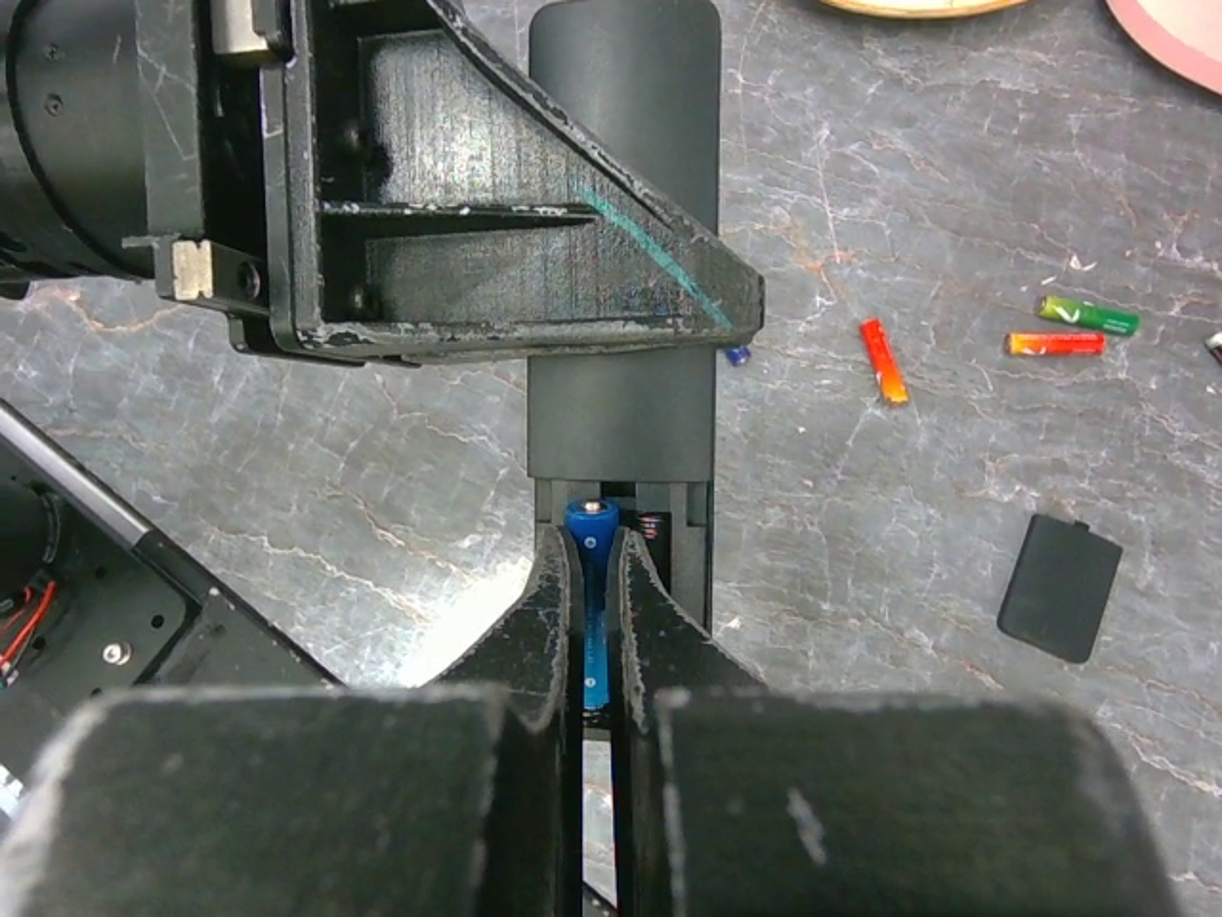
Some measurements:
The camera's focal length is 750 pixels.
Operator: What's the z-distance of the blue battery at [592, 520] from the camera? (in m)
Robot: 0.144 meters.
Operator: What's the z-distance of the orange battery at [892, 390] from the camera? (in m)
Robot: 0.349 meters.
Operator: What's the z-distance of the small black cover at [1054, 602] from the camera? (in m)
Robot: 0.320 meters.
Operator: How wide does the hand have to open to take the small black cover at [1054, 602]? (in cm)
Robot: 3.9 centimeters.
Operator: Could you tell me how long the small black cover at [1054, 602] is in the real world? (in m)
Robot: 0.059 meters.
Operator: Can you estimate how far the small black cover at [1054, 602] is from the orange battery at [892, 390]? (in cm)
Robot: 11.5 centimeters.
